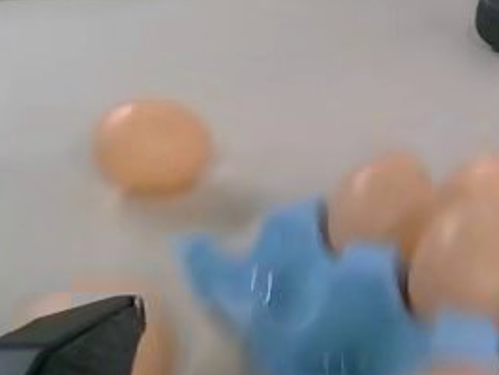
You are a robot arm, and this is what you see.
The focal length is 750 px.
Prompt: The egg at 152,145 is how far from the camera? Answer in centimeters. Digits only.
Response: 31.8

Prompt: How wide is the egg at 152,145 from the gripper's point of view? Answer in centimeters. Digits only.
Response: 5.0

